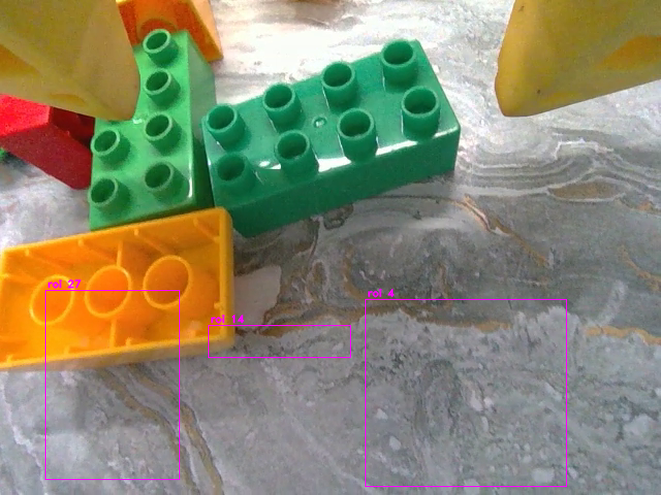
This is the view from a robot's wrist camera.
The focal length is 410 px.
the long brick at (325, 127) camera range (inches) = 4.1
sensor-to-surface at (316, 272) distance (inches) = 4.4
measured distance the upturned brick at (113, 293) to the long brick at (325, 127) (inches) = 2.7
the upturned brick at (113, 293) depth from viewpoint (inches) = 4.0
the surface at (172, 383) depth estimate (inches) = 4.3
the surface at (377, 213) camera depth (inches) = 4.5
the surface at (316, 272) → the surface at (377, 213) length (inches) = 0.9
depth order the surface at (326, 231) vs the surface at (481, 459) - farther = surface at (326, 231)
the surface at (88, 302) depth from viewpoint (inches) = 3.8
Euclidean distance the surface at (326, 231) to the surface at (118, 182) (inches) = 2.2
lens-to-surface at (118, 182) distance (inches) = 4.2
